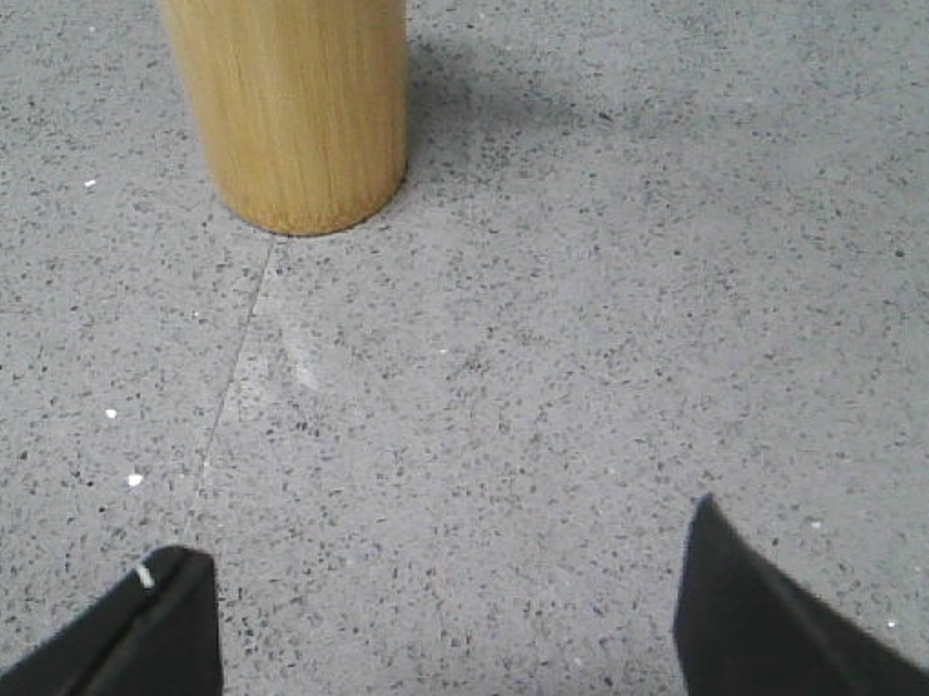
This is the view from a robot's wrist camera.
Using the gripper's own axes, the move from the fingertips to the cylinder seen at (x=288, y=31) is 45 mm to the left, 68 mm up and 185 mm forward.
